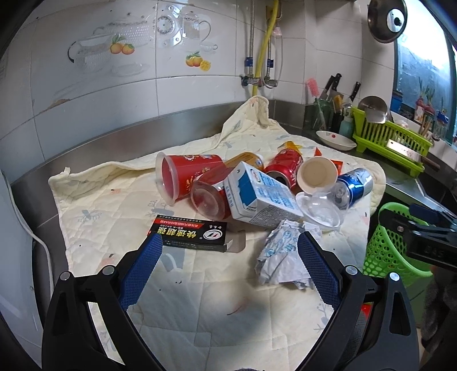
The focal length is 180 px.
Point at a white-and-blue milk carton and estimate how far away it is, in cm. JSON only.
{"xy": [258, 198], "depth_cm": 18.5}
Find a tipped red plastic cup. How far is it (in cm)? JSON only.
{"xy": [186, 177], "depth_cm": 27.6}
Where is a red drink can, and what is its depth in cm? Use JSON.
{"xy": [284, 167], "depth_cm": 29.9}
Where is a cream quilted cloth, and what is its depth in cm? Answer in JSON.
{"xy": [120, 217], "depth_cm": 26.3}
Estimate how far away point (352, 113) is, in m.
0.62
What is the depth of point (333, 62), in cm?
69.0
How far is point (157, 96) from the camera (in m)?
0.40
